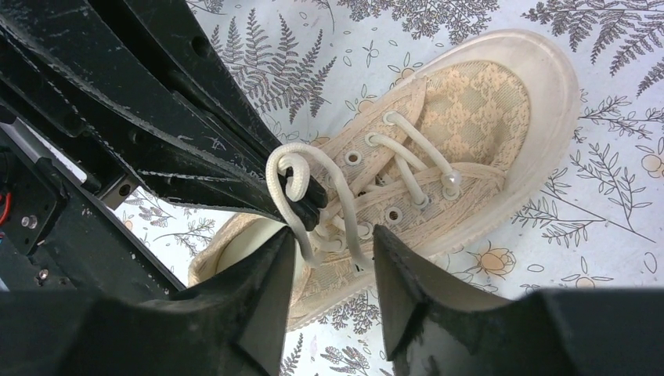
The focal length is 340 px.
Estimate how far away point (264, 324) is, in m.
0.084
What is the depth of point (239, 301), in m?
0.071
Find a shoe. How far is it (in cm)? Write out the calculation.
Position in the image: (474, 121)
Edges: (376, 102), (459, 248)
Apparent span = √((459 - 376)² + (248 - 102)²) = 168 px
Actual span ≈ 9.3 cm
Depth = focal length · actual span / apparent span = 340 · 9.3 / 168 = 18.8 cm
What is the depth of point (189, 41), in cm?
12.0
